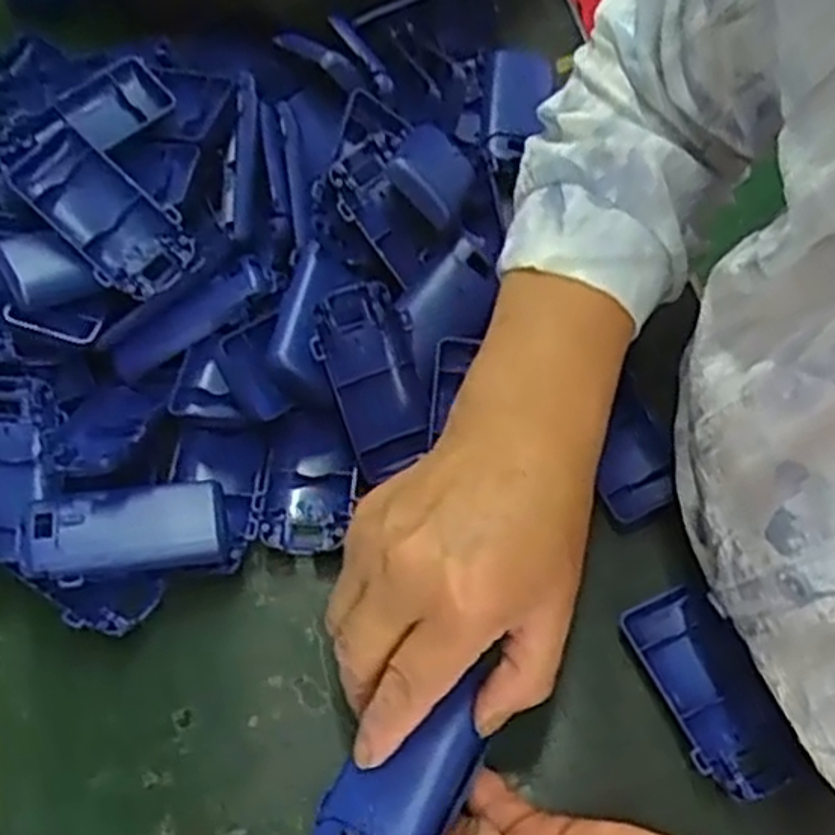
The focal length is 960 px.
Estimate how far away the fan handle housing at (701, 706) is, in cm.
43.2
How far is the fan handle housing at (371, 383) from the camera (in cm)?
47.7
